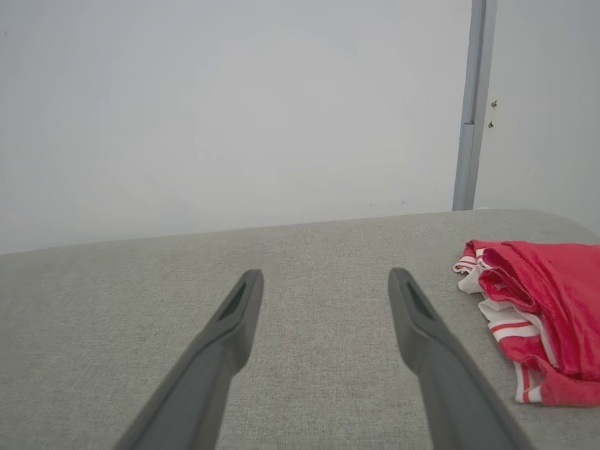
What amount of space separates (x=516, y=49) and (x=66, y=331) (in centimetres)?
78.1

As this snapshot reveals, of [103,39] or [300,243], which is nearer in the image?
[300,243]

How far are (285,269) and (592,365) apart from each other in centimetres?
26.2

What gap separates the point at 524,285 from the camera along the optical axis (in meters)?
0.210

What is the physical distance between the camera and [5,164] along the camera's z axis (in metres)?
0.643

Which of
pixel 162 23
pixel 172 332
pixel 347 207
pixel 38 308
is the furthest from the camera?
pixel 347 207

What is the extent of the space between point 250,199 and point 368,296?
16.24 inches

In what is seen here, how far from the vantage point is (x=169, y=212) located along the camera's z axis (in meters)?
0.669

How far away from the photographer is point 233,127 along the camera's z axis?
1.915 feet

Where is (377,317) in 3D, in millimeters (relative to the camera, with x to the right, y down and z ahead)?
(67, 80, 263)

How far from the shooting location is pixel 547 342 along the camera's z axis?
0.658ft

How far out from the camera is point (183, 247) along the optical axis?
1.436 ft

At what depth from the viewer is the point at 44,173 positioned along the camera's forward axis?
0.646 m

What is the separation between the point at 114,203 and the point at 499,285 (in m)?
0.701

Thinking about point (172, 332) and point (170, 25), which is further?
point (170, 25)

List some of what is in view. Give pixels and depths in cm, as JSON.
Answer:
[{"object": "garment", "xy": [594, 312], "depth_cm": 19.1}]

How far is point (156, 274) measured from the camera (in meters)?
0.375

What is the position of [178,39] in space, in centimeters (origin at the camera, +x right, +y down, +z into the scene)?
(-20.0, -30.6, 51.6)
